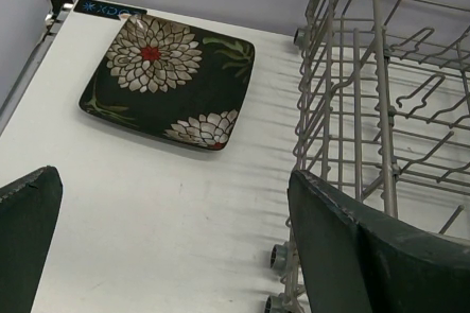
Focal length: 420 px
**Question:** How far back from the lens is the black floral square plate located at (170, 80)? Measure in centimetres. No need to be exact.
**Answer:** 56 centimetres

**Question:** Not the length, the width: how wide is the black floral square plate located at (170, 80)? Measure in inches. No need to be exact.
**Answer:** 8 inches

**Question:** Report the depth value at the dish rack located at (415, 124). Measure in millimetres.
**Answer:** 547 millimetres

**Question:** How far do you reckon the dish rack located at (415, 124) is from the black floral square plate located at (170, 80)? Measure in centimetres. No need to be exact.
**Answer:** 33 centimetres

